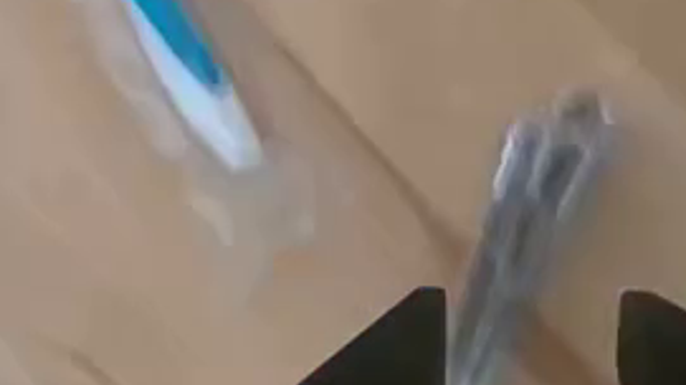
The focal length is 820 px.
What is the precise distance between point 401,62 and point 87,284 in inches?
3.31

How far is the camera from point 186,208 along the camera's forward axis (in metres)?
0.178

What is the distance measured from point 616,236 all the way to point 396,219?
42mm

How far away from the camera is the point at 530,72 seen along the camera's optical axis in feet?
0.490

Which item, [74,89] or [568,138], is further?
[74,89]

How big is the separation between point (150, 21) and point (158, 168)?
30mm

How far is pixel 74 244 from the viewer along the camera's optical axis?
0.617ft

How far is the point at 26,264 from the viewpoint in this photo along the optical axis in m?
0.193

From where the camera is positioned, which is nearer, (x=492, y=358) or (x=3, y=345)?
(x=492, y=358)

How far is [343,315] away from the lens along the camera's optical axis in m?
0.164

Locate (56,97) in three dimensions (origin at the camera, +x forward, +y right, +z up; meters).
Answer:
(0.190, -0.061, 0.021)

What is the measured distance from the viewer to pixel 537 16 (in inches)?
5.85

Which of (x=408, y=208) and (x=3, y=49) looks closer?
(x=408, y=208)

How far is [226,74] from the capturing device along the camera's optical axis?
0.172 metres

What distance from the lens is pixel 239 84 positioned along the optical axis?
173mm

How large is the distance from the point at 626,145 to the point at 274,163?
0.070 meters

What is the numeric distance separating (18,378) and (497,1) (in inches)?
5.22

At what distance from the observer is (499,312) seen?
152 millimetres

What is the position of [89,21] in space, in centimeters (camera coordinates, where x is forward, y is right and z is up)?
(18.7, -5.3, 3.7)

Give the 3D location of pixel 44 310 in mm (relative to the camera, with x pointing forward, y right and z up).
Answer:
(191, -64, -26)

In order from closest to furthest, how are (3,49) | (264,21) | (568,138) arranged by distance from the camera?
(568,138) → (264,21) → (3,49)

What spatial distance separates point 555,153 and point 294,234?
0.055 metres

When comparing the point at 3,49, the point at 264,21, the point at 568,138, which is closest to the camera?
the point at 568,138
